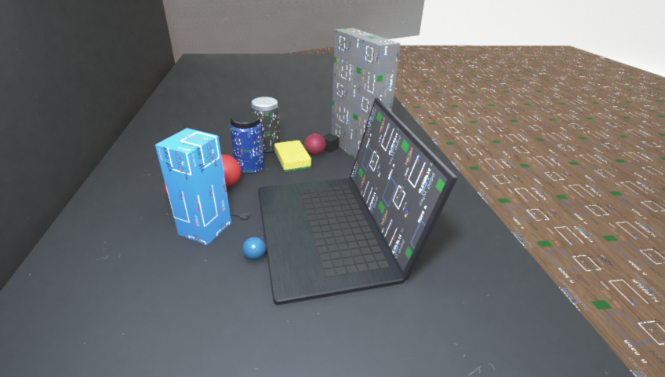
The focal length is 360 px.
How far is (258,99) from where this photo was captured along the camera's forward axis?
36.73 inches

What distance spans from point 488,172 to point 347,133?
157.1 cm

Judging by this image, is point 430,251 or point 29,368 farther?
point 430,251

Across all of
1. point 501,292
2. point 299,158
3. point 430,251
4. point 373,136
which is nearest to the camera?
point 501,292

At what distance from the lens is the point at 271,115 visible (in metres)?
0.914

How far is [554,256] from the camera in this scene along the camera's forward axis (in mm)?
1624

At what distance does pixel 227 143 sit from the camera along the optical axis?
3.323 ft

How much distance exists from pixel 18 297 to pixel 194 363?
317mm

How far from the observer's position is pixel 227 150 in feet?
3.209

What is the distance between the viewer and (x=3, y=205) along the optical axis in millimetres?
648

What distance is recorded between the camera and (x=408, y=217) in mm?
600

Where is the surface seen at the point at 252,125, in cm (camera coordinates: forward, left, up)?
(81.8, 18.0, 14.3)

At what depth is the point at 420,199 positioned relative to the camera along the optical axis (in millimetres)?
572

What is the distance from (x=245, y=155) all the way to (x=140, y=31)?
2.991 feet

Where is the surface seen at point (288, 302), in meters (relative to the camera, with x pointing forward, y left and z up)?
(0.562, 0.069, -0.177)

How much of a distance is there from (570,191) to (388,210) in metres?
1.900

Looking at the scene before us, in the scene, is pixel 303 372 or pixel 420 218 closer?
pixel 303 372
